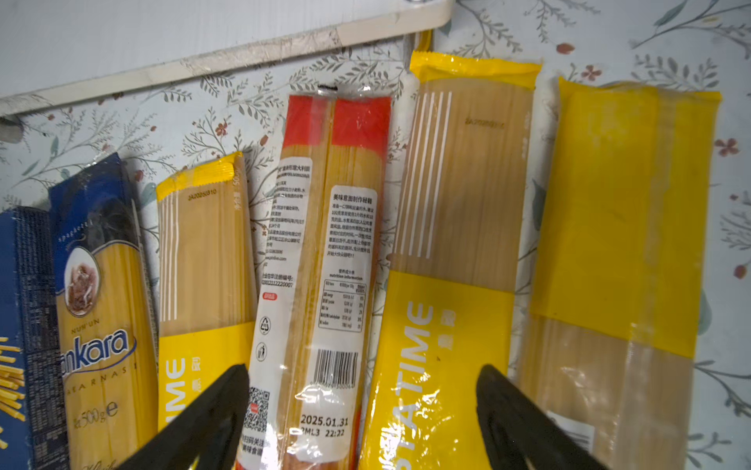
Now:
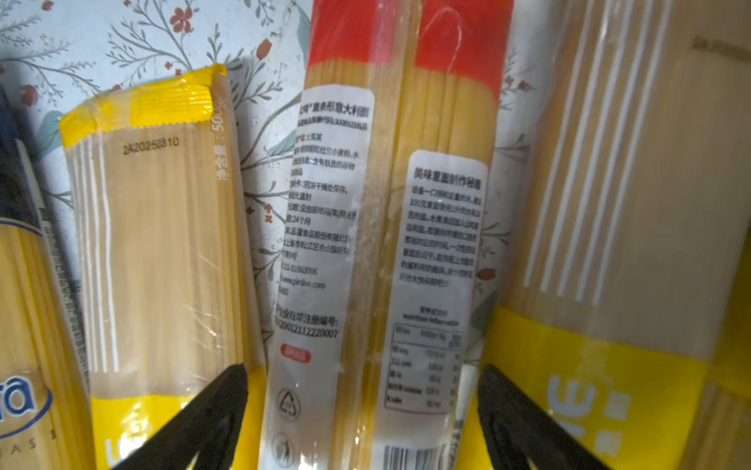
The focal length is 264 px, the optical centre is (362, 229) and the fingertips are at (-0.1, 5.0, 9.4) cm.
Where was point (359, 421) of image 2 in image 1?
[303, 334]
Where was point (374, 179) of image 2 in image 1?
[313, 202]
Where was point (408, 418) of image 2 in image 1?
[332, 333]
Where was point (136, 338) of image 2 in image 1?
[187, 299]
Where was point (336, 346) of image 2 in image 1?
[291, 291]
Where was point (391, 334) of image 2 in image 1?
[323, 286]
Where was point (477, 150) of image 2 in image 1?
[369, 183]
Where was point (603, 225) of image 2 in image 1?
[428, 215]
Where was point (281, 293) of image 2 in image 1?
[264, 266]
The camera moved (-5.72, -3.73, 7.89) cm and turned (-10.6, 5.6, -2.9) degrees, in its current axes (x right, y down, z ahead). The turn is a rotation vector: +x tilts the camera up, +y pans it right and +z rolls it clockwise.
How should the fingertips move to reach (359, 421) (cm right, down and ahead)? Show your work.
Match in image 1: (303, 334)
Lens distortion: small
Without the rotation = (303, 334) rotated by (10.6, -5.6, 2.9) degrees = (275, 279)
Disparity in y = 279 - 421 = -142 px
Pixels from centre = 279 - 229 = 50 px
Depth = (focal length * move down - pixels from centre * move ahead) / disparity = (264 * (-3.73) - 50 * 7.89) / (-142) = (-984.72 - 394.5) / (-142) = -1379.22 / (-142) = 9.7 cm
Right of the camera ≈ -0.1 cm
Down from the camera ≈ 6.6 cm
Offset = (right, down, depth) - fingertips = (-0.1, 6.6, 9.7) - (-0.1, 5.0, 9.4) = (0.0, 1.6, 0.3) cm
Between the fingers? maybe
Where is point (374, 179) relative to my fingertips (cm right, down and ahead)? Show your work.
Match in image 1: (313, 202)
Lens distortion: small
Without the rotation = (313, 202) rotated by (10.6, -5.6, 2.9) degrees = (286, 146)
Disparity in x = 286 - 374 = -88 px
Pixels from centre = 286 - 362 = -76 px
Depth = (focal length * move right - pixels from centre * move ahead) / disparity = (264 * (-5.72) - (-76) * 7.89) / (-88) = (-1510.08 - (-599.64)) / (-88) = -910.44 / (-88) = 10.3 cm
Right of the camera ≈ 0.5 cm
Down from the camera ≈ -1.8 cm
Offset = (right, down, depth) - fingertips = (0.5, -1.8, 10.3) - (-0.1, 5.0, 9.4) = (0.6, -6.8, 0.9) cm
Between the fingers? no
